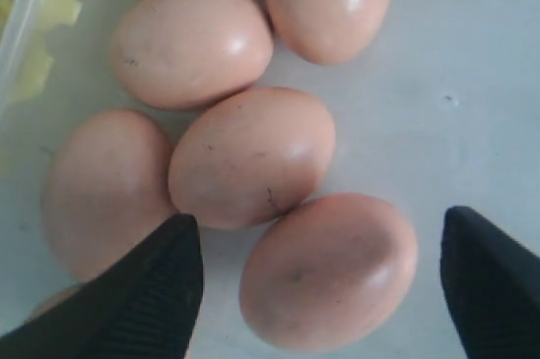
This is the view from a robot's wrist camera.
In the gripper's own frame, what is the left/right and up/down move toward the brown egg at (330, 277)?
right: 0.3 centimeters / down: 1.9 centimeters

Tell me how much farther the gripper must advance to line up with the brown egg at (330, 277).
about 1.2 centimeters

